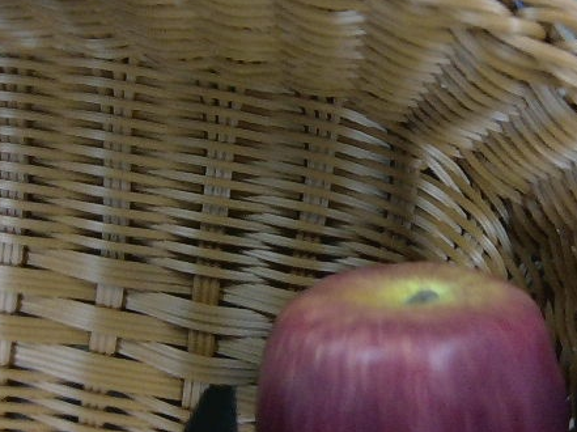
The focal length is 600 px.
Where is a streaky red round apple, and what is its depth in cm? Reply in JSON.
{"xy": [412, 382], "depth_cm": 12.7}
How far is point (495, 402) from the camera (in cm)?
13.0
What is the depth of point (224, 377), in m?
0.197
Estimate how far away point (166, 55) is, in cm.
18.7
